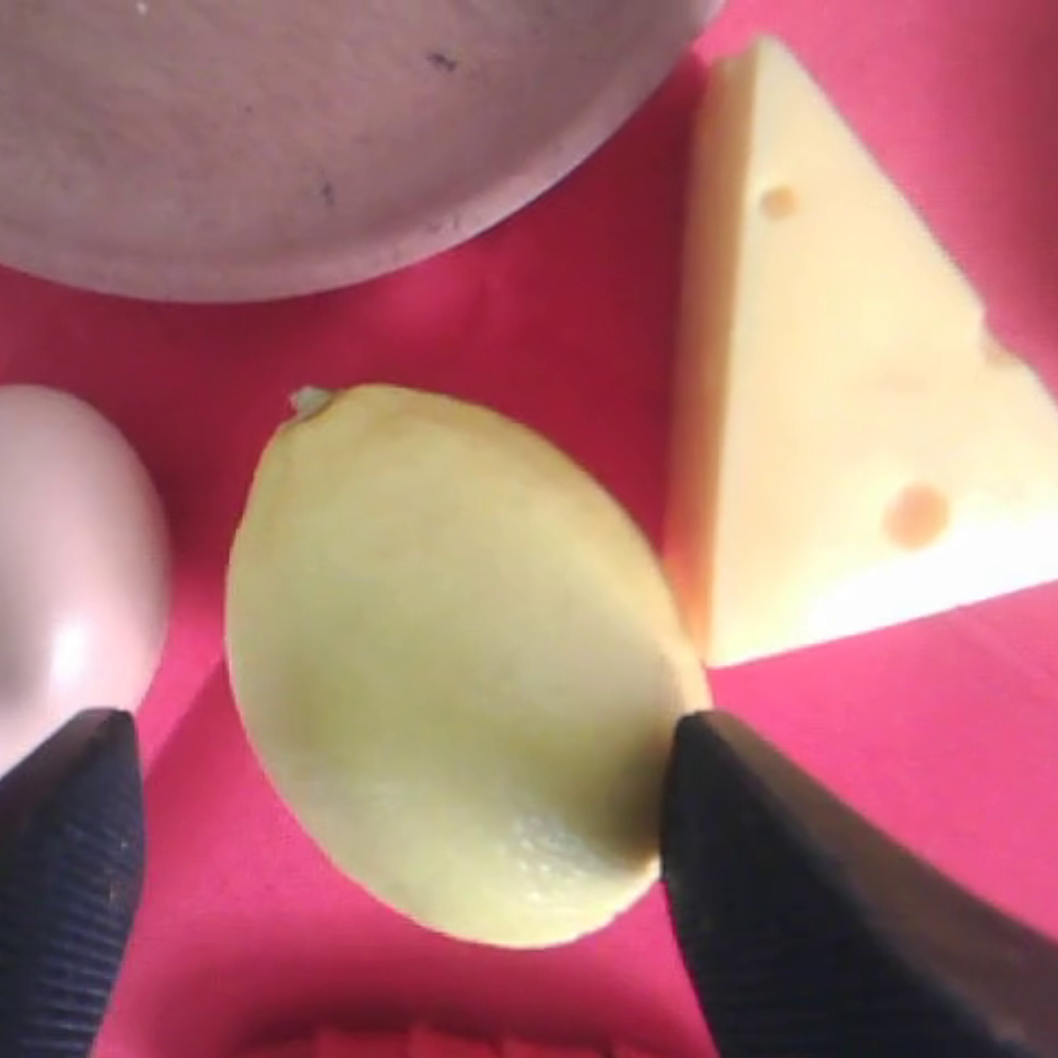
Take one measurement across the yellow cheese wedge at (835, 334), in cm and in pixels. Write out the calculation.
Actual size ≈ 6.7 cm
Edge pixels: (756, 44), (912, 616)
Apparent size = sqrt((912 - 756)^2 + (616 - 44)^2) = 593 px
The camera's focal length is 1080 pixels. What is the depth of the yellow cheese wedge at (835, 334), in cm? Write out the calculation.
Distance from the camera = focal length * actual size / apparent size = 1080 * 6.7 / 593 = 12.2 cm
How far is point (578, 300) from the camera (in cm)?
15.0
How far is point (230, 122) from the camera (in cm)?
14.3
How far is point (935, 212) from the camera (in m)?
0.141
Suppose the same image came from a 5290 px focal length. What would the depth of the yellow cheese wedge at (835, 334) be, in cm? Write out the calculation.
Distance from the camera = focal length * actual size / apparent size = 5290 * 6.7 / 593 = 59.8 cm
